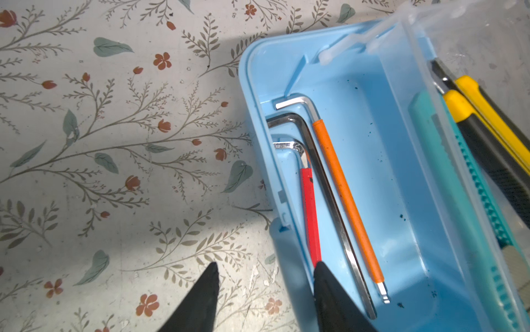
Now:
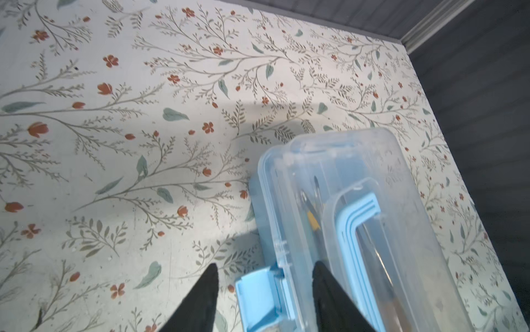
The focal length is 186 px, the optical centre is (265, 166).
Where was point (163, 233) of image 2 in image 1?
[108, 214]
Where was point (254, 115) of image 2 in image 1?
[234, 35]
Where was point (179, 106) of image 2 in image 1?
[116, 33]
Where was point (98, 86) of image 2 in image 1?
out of view
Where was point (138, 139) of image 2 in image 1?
[62, 88]
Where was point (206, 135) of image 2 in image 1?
[160, 72]
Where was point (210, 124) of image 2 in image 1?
[166, 55]
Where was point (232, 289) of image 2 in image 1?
hidden
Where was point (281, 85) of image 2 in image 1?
out of view
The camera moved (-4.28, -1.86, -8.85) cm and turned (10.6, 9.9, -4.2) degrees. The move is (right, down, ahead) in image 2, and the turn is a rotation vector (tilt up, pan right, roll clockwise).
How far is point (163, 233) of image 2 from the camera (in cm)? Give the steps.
In image 1: (108, 214)
Lens distortion: small
Without the rotation = (108, 214) rotated by (-10.6, -9.9, 4.2) degrees = (22, 251)
Parallax in x = 22 − 163 = -141 px
Pixels from centre = 22 − 265 = -243 px
Depth = (focal length × move right − pixels from centre × move ahead) / parallax = (186 × (-4.28) − (-243) × (-8.85)) / (-141) = (-796.08 − 2150.55) / (-141) = -2946.63 / (-141) = 20.9 cm
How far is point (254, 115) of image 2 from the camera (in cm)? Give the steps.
In image 1: (234, 35)
Lens distortion: small, but non-square pixels can throw off triangulation
Depth by eye ≈ 29.6 cm
